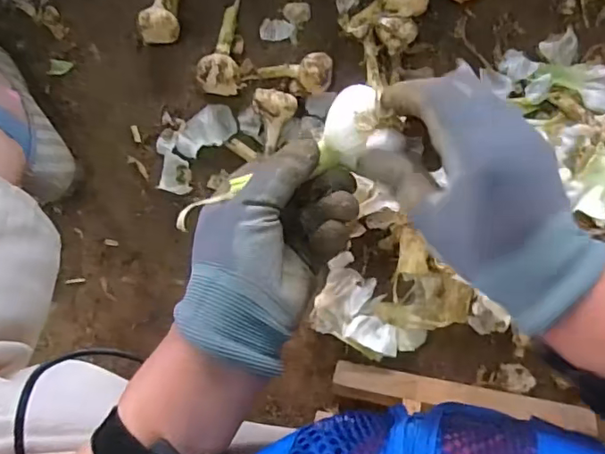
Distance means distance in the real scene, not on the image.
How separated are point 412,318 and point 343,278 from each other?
0.091 metres

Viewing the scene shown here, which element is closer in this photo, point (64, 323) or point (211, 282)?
point (211, 282)

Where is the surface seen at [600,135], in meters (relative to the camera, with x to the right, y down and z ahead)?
(0.316, -0.097, 0.542)

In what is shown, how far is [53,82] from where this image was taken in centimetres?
68.3

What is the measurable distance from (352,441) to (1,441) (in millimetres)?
201

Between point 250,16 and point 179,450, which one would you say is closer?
point 179,450

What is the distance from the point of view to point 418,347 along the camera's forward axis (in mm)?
623

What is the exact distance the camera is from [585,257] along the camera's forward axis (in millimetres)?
258

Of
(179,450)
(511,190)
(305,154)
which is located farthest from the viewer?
(305,154)

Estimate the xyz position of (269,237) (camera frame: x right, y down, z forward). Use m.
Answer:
(-0.018, 0.006, 0.300)

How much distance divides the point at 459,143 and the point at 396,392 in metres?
0.415

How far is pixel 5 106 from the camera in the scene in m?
0.611

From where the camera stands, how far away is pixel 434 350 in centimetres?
62.1

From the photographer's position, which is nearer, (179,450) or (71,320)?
(179,450)

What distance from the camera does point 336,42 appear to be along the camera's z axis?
624 millimetres

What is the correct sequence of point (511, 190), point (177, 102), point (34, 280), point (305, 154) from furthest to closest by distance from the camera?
point (177, 102) > point (34, 280) > point (305, 154) > point (511, 190)

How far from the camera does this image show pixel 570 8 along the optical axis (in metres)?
0.576

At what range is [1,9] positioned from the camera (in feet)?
2.334

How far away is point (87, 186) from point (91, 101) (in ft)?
0.356

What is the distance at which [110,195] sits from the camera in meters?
0.666

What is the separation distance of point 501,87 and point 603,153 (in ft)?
0.431

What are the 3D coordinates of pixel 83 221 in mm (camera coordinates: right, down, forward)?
(-271, -8, 680)

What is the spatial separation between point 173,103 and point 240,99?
0.088 meters
